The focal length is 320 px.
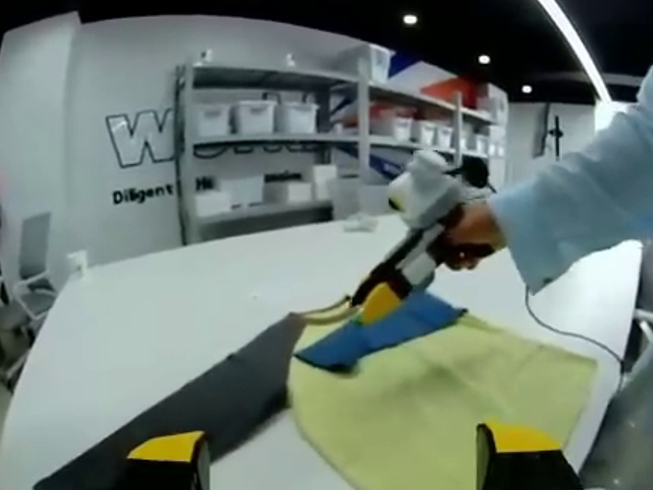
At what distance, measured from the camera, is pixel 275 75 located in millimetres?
2347

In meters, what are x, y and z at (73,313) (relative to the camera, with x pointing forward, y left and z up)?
(0.538, 0.562, -0.128)

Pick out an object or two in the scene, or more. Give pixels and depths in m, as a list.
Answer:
- yellow shirt (447, 405): 0.294 m
- dark grey template sheet (204, 398): 0.318 m
- white table (158, 314): 0.538 m

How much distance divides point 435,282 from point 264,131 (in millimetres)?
1953

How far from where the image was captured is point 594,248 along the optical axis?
263mm

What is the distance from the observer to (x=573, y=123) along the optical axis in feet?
13.537

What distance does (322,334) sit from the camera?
1.498 feet

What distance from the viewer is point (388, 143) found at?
2937 millimetres

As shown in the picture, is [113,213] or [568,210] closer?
[568,210]

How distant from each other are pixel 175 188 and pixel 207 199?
583 mm

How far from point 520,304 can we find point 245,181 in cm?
229.5

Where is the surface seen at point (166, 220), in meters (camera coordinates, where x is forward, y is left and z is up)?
(2.483, 1.350, 0.234)

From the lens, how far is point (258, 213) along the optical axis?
7.759 feet

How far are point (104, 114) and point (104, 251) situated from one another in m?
1.122

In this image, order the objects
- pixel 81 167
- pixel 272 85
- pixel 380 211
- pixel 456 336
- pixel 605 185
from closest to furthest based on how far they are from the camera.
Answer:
pixel 605 185 → pixel 456 336 → pixel 380 211 → pixel 81 167 → pixel 272 85

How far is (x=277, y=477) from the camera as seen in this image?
22.0cm

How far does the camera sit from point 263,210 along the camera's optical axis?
7.841ft

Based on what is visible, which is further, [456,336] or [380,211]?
[380,211]
